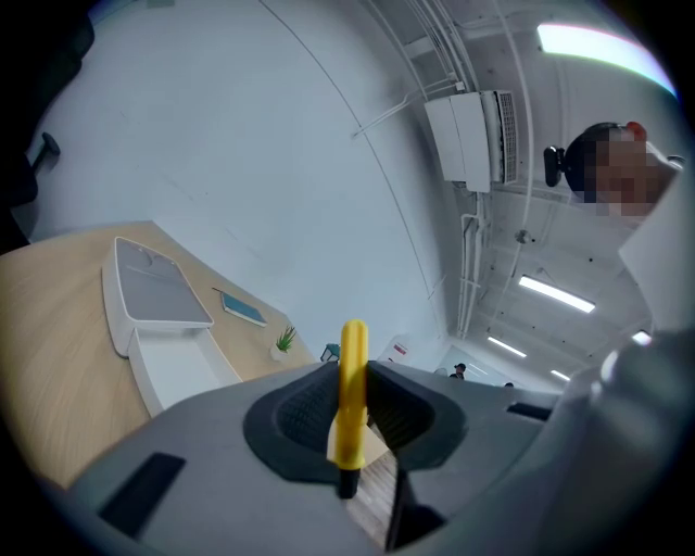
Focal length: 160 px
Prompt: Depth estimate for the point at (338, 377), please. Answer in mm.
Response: 103

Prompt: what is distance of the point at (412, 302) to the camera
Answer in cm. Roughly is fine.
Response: 238

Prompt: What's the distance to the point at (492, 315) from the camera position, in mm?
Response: 3786

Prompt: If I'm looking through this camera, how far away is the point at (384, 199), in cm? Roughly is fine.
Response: 138

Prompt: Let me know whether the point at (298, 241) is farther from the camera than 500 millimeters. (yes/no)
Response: yes

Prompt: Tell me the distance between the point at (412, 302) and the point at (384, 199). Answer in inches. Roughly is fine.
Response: 63

